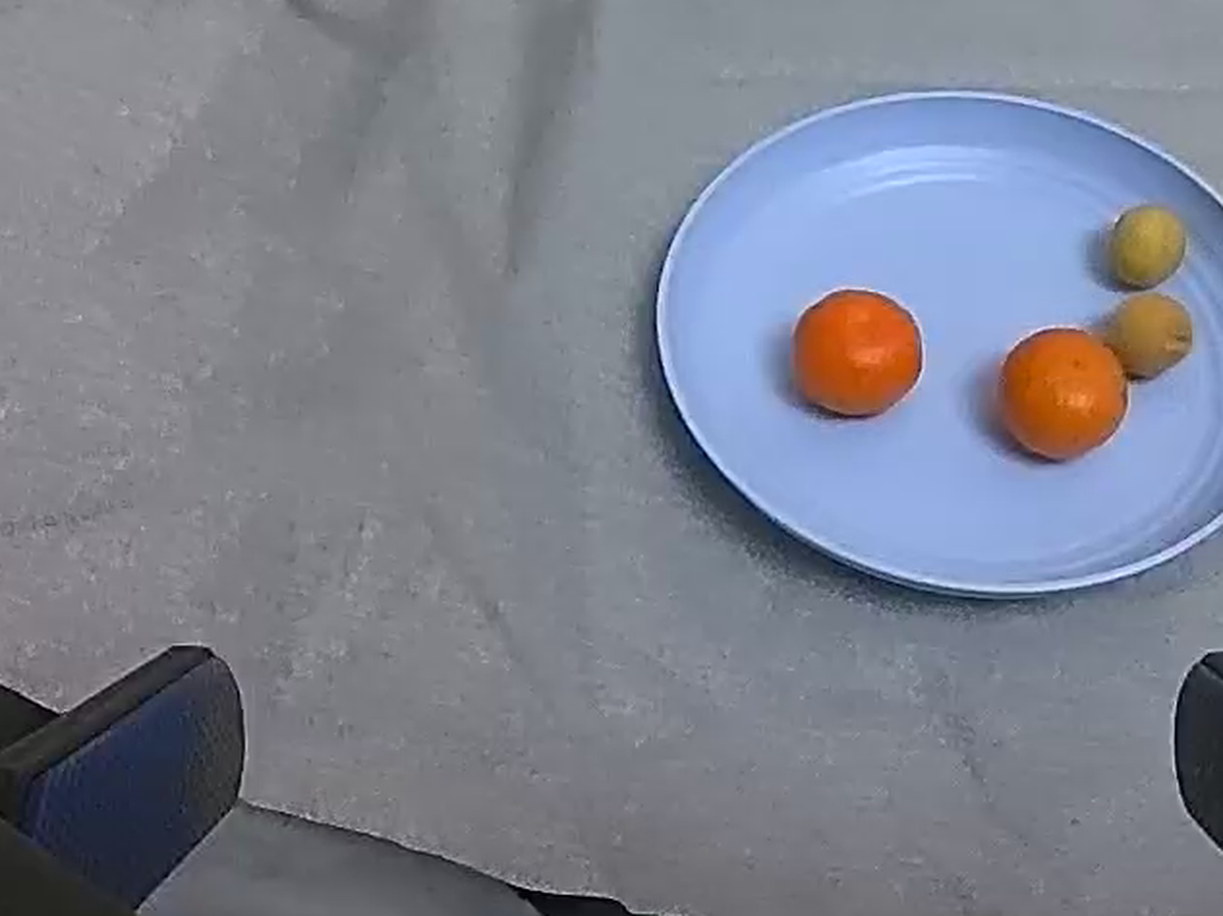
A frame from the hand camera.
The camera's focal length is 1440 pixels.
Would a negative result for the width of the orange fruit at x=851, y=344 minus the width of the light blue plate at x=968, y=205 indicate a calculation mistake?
no

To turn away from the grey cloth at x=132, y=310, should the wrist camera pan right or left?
right

